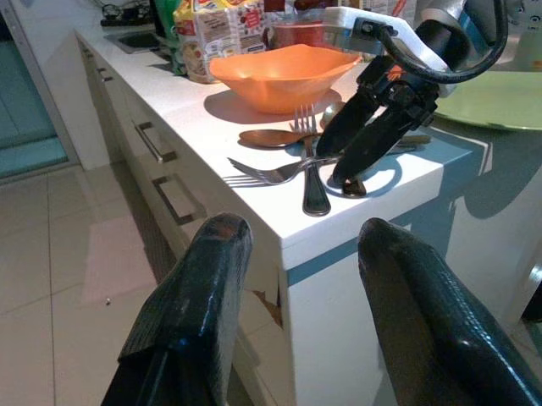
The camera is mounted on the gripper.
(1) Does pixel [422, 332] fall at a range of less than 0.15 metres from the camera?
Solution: Yep
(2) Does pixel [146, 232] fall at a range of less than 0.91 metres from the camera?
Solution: Nope
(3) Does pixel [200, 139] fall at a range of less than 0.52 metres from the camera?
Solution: Yep
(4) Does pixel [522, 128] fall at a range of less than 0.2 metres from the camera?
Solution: Nope
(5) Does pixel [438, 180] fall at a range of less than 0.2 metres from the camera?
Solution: Nope
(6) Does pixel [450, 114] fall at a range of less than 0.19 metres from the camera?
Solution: Nope
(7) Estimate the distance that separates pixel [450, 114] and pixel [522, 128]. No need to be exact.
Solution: Around 0.07 metres
